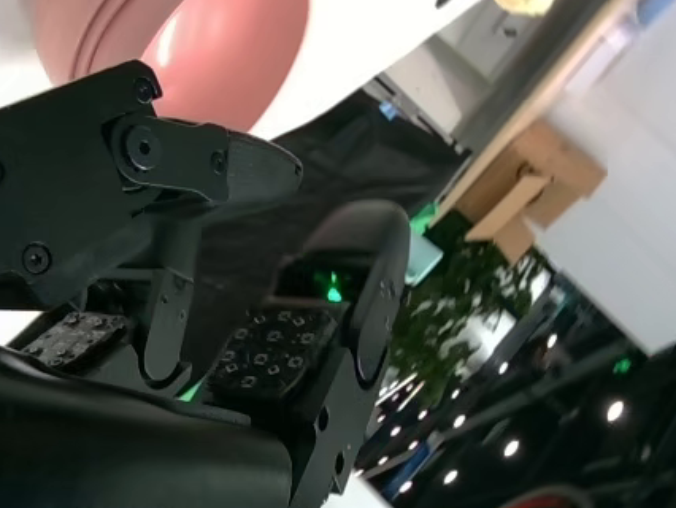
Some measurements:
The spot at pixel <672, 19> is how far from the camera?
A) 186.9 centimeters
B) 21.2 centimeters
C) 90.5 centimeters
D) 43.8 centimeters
A
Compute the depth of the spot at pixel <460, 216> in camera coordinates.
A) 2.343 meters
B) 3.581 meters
A
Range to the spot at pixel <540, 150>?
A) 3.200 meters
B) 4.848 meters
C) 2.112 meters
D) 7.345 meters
C
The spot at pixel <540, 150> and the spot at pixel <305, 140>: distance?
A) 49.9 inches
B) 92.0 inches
A
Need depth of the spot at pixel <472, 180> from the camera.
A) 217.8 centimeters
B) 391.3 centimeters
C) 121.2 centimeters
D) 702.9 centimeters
A
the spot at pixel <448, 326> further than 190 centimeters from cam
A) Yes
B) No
A
